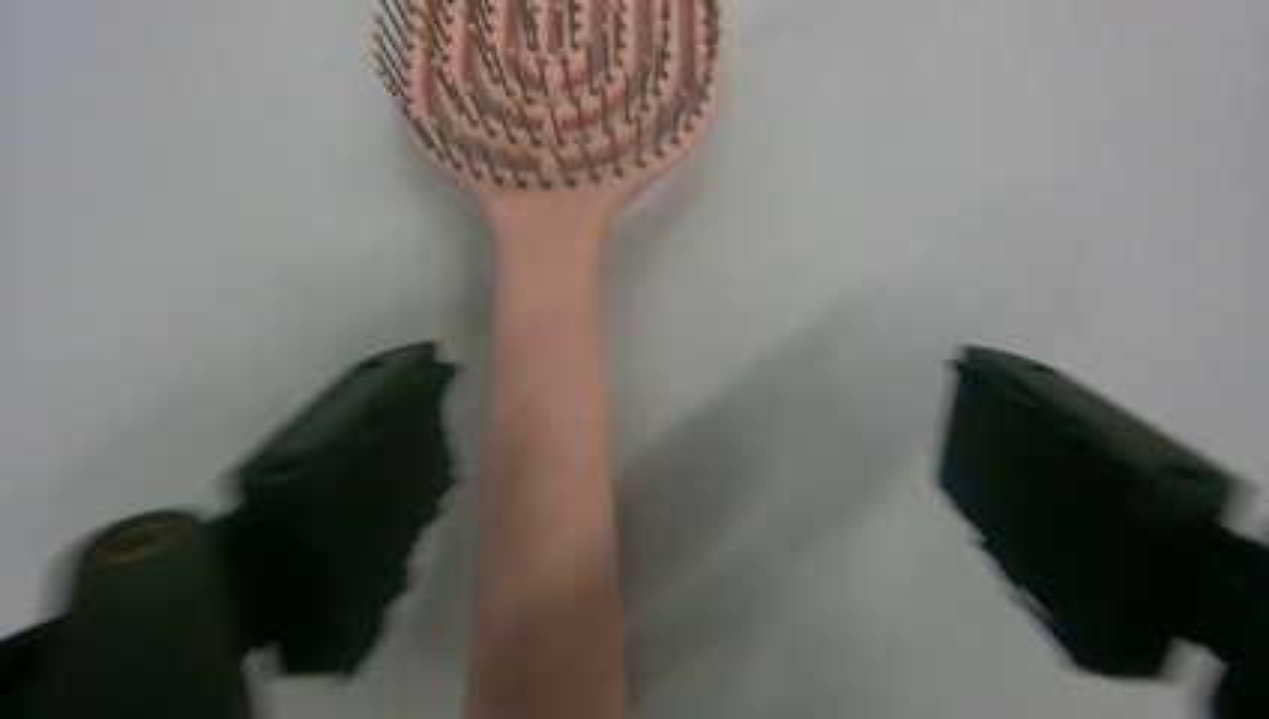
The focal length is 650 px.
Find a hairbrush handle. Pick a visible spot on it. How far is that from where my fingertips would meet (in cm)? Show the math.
Where the fingertips would meet: pixel (690, 403), depth ≈ 11.4 cm
Hairbrush handle: pixel (549, 636), depth ≈ 9.1 cm
Ahead = object depth - fingertip depth = 9.1 - 11.4 = -2.3 cm
Right of the fingertips ≈ -2.2 cm
Down from the fingertips ≈ 3.1 cm
Straight-line distance = sqrt(ahead^2 + right^2 + down^2) = sqrt((-2.3)^2 + (-2.2)^2 + 3.1^2) = 4.4 cm
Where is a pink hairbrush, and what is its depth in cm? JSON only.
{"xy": [558, 94], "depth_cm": 13.6}
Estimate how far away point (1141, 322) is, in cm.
14.7
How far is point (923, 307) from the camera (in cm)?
14.8
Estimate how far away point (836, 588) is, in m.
0.141
